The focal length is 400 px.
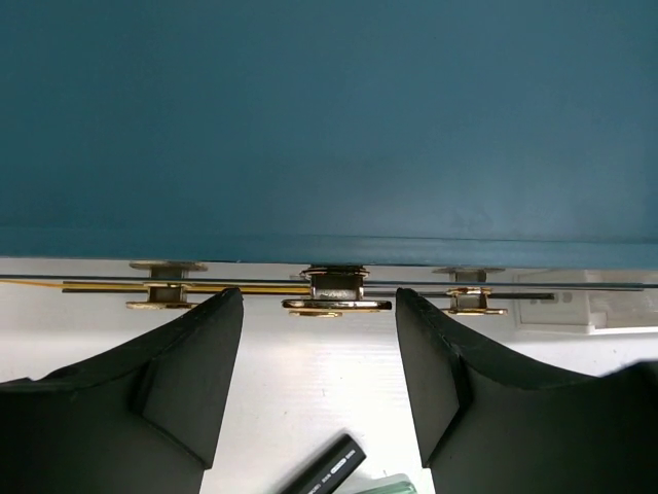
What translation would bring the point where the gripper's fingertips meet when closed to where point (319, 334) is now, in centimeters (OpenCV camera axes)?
(-0.5, 5.2, 18.4)

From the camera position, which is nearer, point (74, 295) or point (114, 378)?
point (114, 378)

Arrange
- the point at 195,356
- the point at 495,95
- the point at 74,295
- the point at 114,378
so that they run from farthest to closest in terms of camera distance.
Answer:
the point at 74,295 → the point at 495,95 → the point at 195,356 → the point at 114,378

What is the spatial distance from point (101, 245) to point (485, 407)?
0.098 m

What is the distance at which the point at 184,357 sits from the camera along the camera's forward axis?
0.306ft

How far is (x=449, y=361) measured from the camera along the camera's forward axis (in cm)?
7.9

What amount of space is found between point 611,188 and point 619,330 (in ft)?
0.624

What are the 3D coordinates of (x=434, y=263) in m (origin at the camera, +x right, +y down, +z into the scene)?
(0.028, 0.003, 0.112)

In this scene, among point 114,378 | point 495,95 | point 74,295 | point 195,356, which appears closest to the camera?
point 114,378

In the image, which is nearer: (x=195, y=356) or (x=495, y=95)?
(x=195, y=356)

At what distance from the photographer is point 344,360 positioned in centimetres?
33.2

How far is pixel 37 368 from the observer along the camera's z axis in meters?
0.312

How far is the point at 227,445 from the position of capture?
31.5cm

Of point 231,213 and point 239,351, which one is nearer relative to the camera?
point 231,213

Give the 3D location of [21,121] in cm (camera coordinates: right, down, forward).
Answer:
(-8.6, -3.6, 11.0)

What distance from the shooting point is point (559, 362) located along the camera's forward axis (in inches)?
13.61

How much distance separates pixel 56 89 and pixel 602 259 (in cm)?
16.4

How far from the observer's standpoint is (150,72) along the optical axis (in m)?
0.115

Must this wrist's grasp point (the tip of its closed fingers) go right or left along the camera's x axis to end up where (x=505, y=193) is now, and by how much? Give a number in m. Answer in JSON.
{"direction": "right", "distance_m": 0.056}

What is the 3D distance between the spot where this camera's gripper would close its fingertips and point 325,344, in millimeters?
192

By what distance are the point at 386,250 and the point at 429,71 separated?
5.7 centimetres

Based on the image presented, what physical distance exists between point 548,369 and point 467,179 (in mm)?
61

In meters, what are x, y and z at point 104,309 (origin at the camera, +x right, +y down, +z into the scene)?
(-0.184, 0.046, 0.323)

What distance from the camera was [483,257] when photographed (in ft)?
0.369

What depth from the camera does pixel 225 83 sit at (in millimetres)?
116

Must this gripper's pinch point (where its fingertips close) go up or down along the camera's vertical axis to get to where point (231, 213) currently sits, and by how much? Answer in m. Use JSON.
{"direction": "up", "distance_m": 0.027}
